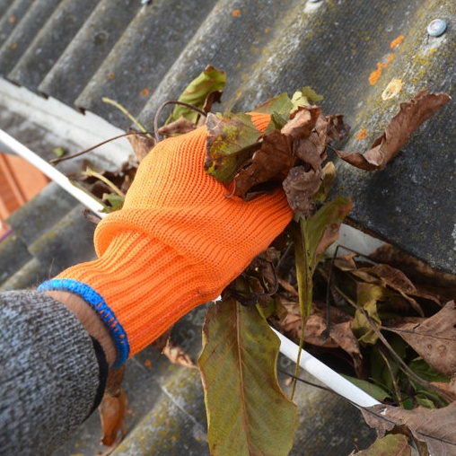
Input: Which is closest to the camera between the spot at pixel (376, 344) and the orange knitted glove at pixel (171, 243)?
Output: orange knitted glove at pixel (171, 243)
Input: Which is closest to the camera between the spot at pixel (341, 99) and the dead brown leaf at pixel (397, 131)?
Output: dead brown leaf at pixel (397, 131)
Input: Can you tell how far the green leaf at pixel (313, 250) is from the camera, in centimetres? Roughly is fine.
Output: 63
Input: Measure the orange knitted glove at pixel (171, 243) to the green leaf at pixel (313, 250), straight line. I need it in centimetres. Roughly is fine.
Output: 12
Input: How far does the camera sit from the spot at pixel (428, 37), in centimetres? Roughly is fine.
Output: 66
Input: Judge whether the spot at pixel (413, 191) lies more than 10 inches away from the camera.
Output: yep
